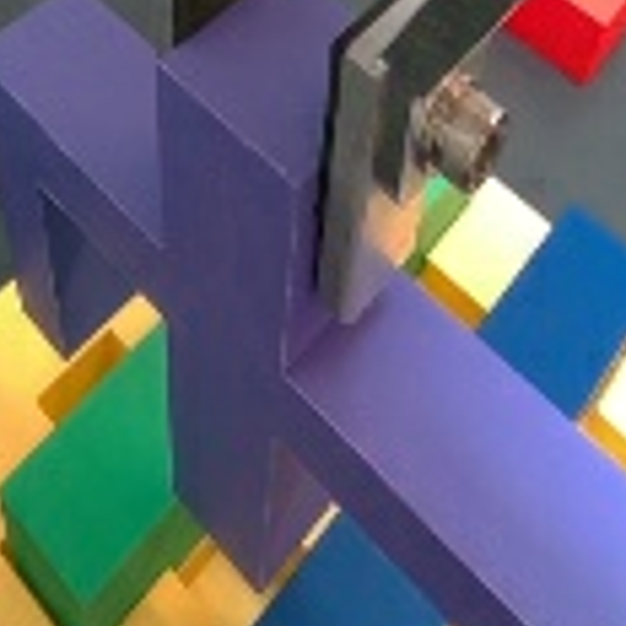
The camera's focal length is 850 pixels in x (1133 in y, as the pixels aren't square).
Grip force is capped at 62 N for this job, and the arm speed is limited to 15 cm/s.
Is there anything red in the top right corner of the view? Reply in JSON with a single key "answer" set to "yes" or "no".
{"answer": "yes"}
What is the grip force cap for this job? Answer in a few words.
62 N
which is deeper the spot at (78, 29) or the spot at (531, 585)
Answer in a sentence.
Of the spot at (78, 29) and the spot at (531, 585), the one farther from the camera is the spot at (78, 29).
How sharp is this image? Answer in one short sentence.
The image is soft and blurry, with little fine detail.
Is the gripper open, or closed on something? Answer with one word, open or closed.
Closed
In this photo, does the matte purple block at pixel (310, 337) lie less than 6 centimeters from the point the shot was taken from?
No.
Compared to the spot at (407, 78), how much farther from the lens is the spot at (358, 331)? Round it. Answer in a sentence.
The depth of the spot at (358, 331) exceeds that of the spot at (407, 78) by 5 centimeters.
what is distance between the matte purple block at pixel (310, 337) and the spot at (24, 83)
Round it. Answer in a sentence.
A string stretched from the matte purple block at pixel (310, 337) to the spot at (24, 83) would measure 8 centimeters.
